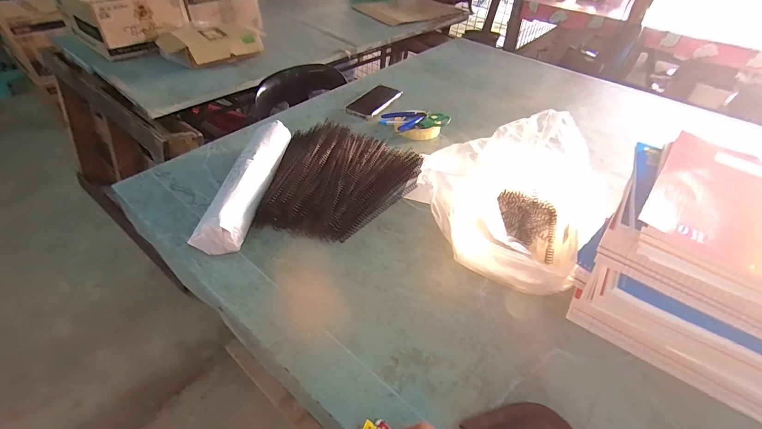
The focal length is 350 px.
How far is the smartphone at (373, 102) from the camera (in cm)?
88.3
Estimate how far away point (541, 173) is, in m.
0.507
